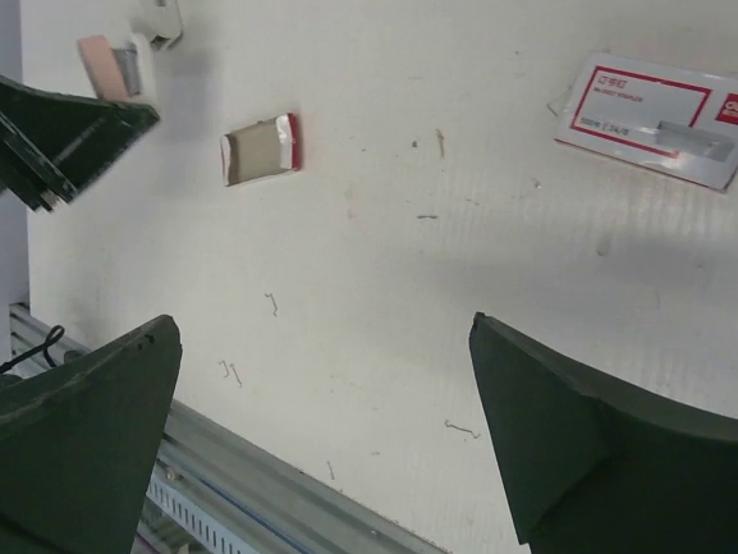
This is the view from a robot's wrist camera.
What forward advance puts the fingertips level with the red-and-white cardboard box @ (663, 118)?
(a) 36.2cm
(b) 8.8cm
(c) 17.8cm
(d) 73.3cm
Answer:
b
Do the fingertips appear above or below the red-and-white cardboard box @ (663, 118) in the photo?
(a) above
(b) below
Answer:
b
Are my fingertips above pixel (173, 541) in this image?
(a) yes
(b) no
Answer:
a
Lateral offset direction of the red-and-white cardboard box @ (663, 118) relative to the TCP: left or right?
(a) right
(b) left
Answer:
a
